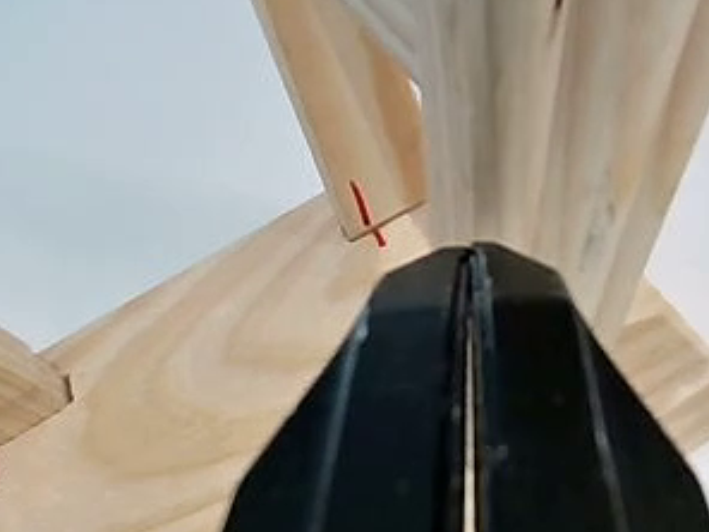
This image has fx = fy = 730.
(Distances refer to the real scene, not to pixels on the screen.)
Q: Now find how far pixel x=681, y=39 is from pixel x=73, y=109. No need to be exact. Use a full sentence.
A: The actual distance between pixel x=73, y=109 and pixel x=681, y=39 is close to 38 cm.
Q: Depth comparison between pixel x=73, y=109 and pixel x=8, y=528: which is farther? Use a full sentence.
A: From the camera's viewpoint, the farther of pixel x=73, y=109 and pixel x=8, y=528 is pixel x=73, y=109.
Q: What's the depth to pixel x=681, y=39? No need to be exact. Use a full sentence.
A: The distance from the camera to pixel x=681, y=39 is 8 cm.
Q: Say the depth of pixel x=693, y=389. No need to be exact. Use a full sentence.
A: The camera sees pixel x=693, y=389 at a depth of 17 cm.
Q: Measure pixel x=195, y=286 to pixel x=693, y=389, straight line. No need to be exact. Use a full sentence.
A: The 3D distance between pixel x=195, y=286 and pixel x=693, y=389 comes to 17 cm.
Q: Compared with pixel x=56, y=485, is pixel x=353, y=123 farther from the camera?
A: no
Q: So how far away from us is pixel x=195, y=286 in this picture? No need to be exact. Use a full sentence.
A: Seen from the camera, pixel x=195, y=286 lies at a depth of 27 cm.
